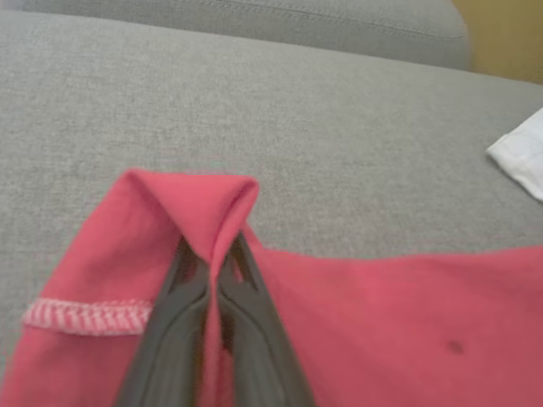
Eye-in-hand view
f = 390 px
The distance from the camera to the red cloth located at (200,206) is 9 centimeters.
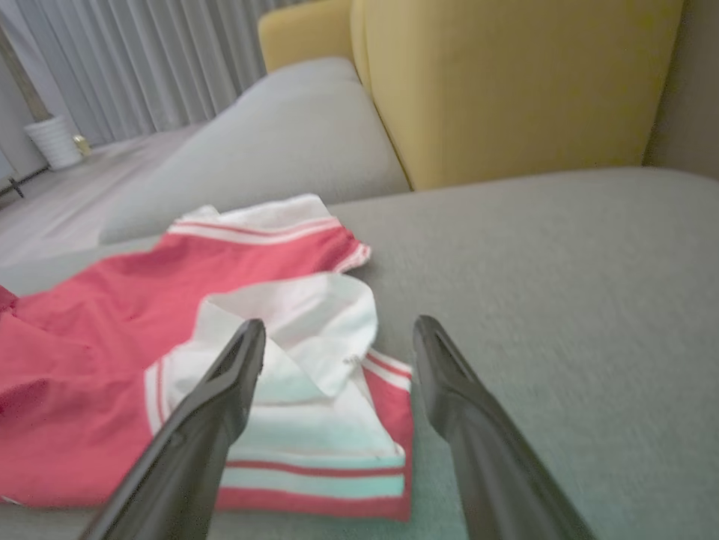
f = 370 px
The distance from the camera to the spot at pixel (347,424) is 16 centimeters.
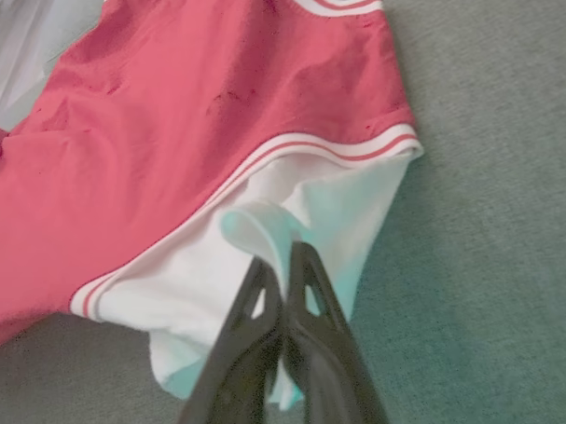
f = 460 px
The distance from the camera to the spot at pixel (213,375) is 7 centimeters.
